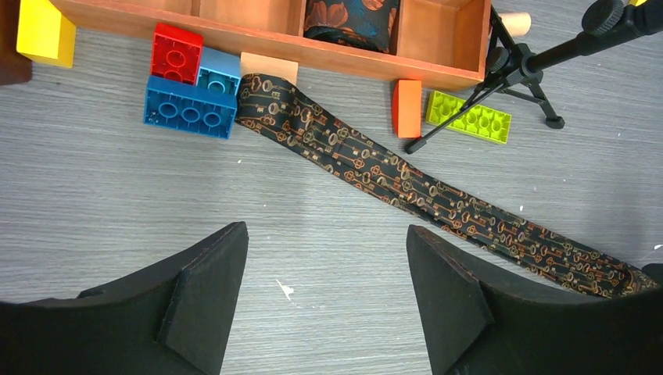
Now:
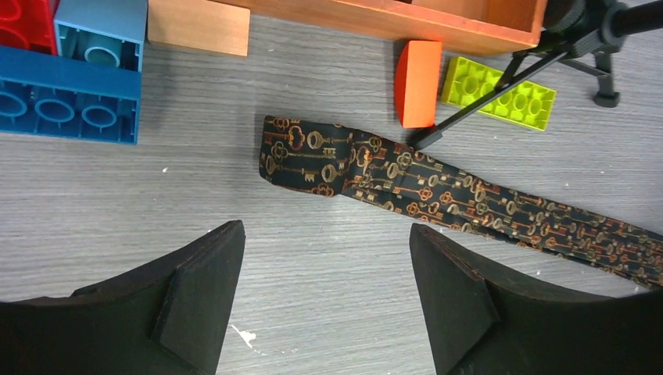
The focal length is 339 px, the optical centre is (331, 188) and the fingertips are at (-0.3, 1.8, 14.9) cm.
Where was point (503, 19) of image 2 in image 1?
[462, 65]
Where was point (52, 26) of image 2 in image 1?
[197, 70]
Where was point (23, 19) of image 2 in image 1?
[184, 66]
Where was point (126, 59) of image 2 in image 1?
[228, 89]
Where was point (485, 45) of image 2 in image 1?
[450, 82]
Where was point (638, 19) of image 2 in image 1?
[542, 60]
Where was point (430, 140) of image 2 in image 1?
[417, 146]
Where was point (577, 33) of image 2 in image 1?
[507, 71]
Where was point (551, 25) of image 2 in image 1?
[490, 67]
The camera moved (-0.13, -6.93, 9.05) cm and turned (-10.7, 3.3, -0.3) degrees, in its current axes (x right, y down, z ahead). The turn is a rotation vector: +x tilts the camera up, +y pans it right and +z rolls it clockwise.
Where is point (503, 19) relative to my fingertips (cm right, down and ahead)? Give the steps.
Same point in image 1: (462, 65)
Lens distortion: small
With the camera's turn undone = (462, 65) rotated by (10.7, -3.3, 0.3) degrees = (452, -8)
Parallax in x = 452 - 503 = -51 px
Pixels from centre = 452 - 331 = 121 px
Depth = (focal length * move right - pixels from centre * move ahead) / parallax = (339 * (-0.13) - 121 * 9.05) / (-51) = (-44.07 - 1095.05) / (-51) = -1139.12 / (-51) = 22.3 cm
Right of the camera ≈ 11.4 cm
Down from the camera ≈ -11.2 cm
From the fingertips = (right, down, depth) - fingertips = (11.4, -11.2, 22.3) - (-0.3, 1.8, 14.9) = (11.7, -13.0, 7.4) cm
Would the fingertips close on that exact spot? no
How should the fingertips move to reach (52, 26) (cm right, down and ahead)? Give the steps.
Same point in image 1: (197, 70)
Lens distortion: small
With the camera's turn undone = (197, 70) rotated by (10.7, -3.3, 0.3) degrees = (161, -12)
Parallax in x = 161 - 52 = 109 px
Pixels from centre = 161 - 331 = -170 px
Depth = (focal length * move right - pixels from centre * move ahead) / parallax = (339 * (-0.13) - (-170) * 9.05) / 109 = (-44.07 - (-1538.5)) / 109 = 1494.43 / 109 = 13.7 cm
Right of the camera ≈ -11.4 cm
Down from the camera ≈ -6.7 cm
From the fingertips = (right, down, depth) - fingertips = (-11.4, -6.7, 13.7) - (-0.3, 1.8, 14.9) = (-11.1, -8.5, -1.2) cm
Would the fingertips close on that exact spot? no
